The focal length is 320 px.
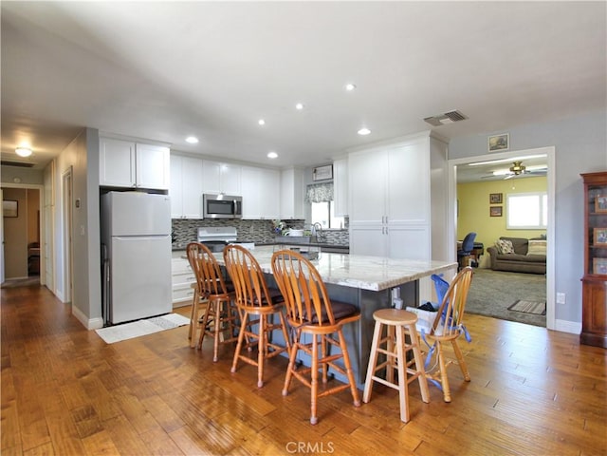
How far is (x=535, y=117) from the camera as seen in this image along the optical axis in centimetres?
341

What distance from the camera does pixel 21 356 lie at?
2.89 meters

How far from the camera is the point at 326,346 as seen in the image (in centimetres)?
243

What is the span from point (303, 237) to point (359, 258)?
9.75 ft

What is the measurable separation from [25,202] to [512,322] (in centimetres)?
1015

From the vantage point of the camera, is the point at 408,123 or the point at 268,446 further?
the point at 408,123

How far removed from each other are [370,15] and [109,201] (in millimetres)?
3512

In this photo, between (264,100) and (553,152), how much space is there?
128 inches

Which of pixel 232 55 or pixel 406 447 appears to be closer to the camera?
pixel 406 447

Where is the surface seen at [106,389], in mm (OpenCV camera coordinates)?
(-1418, 1165, 2293)

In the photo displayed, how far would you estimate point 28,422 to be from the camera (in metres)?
1.92

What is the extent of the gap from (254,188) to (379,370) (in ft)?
13.8

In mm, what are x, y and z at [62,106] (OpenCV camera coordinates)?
(-2294, -1149, 3025)

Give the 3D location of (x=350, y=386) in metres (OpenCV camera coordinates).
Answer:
(0.30, 1.01, 2.04)

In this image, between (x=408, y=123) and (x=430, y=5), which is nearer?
(x=430, y=5)

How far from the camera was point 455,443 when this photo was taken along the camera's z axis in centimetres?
169

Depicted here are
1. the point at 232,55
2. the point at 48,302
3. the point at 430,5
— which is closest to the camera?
the point at 430,5

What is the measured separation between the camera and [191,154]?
5.03 metres

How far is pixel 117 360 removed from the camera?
2.81 m

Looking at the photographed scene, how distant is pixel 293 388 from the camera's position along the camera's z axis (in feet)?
7.52

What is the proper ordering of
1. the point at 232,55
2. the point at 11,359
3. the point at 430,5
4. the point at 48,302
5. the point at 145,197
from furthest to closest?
the point at 48,302 → the point at 145,197 → the point at 11,359 → the point at 232,55 → the point at 430,5

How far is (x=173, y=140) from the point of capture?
4.25 metres

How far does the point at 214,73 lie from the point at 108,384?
2445mm
